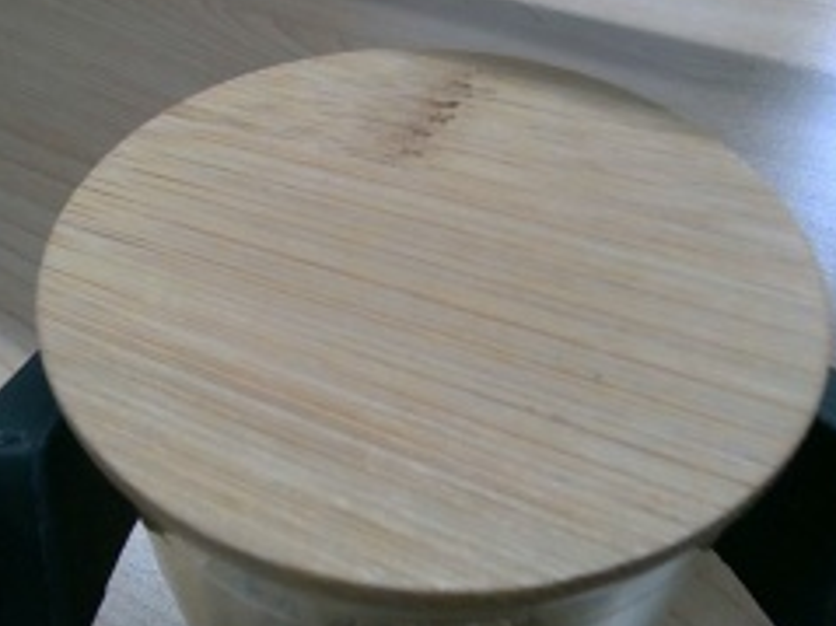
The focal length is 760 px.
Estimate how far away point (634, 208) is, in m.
0.06
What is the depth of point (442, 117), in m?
0.07
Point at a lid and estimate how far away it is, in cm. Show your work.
Location: (431, 316)
Opposite edges: (40, 326), (823, 326)
Size in the image = 823 - 40 = 783 px
Physical size ~ 5.5 cm
Distance = focal length * physical size / size in the image = 760 * 5.5 / 783 = 5.3 cm
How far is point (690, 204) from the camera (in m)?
0.06
